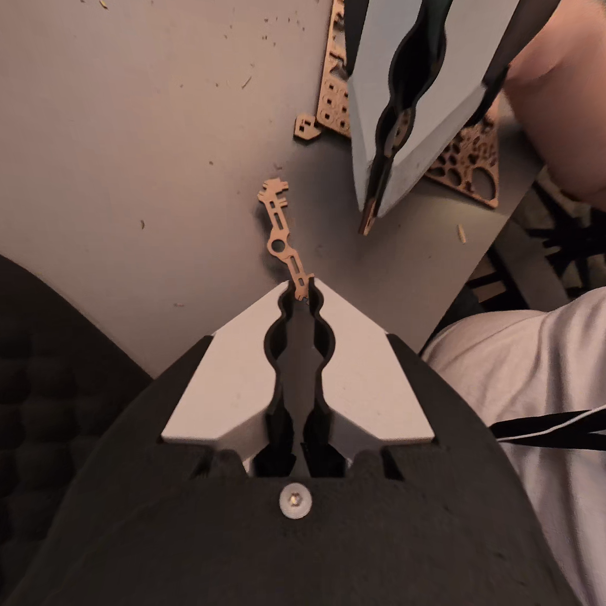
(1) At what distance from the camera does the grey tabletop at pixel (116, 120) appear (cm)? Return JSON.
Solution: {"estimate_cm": 14.7}
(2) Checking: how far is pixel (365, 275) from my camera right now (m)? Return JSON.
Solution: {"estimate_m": 0.189}
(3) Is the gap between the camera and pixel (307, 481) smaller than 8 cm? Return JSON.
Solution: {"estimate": true}
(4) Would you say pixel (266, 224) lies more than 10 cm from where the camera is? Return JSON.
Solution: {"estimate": true}
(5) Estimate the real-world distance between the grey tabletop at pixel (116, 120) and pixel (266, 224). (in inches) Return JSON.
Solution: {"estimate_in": 3.6}
